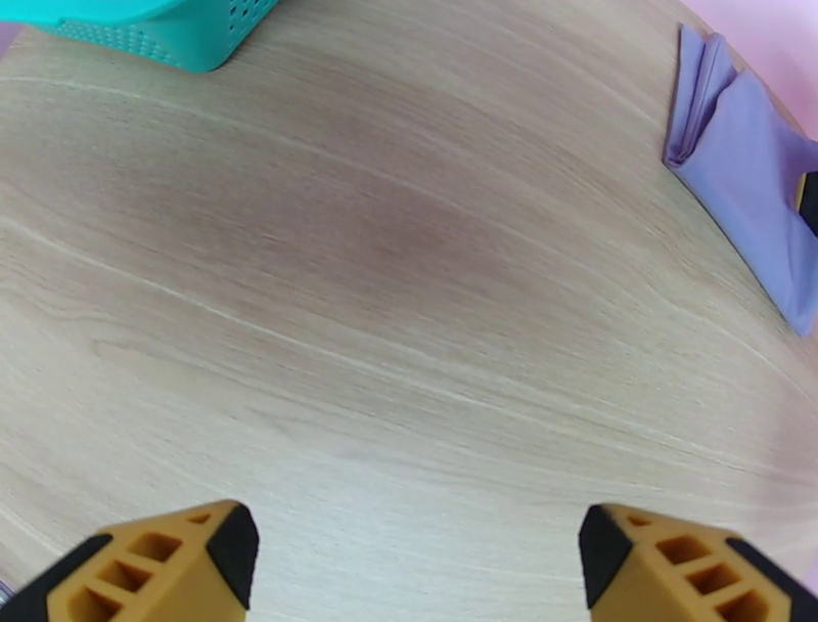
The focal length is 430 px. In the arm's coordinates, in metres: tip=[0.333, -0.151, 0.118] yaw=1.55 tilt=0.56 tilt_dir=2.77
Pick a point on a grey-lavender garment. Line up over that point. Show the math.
Grey-lavender garment: pixel (731, 149)
Going straight down, the gripper lands at: (366, 432)
Offset right in the picture ≈ 0.256 m
Offset up in the picture ≈ 0.182 m
Picture right, in the arm's axes = (cos(yaw), sin(yaw)) = (cos(1.55), sin(1.55)) = (0.021, 1.000)
Picture up, in the arm's axes = (-sin(yaw), cos(yaw)) = (-1.000, 0.021)
Move = offset right · picture right + offset up · picture up = 0.256 · (0.021, 1.000) + 0.182 · (-1.000, 0.021) = (-0.177, 0.260) m
Goal = tip + move = (0.333, -0.151) + (-0.177, 0.260) = (0.156, 0.109) m
Distance to move = √((-0.177)² + 0.260²) = 0.315 m
Lined up before moving (within 0.02 m)? 0.315 ≥ 0.02, so no
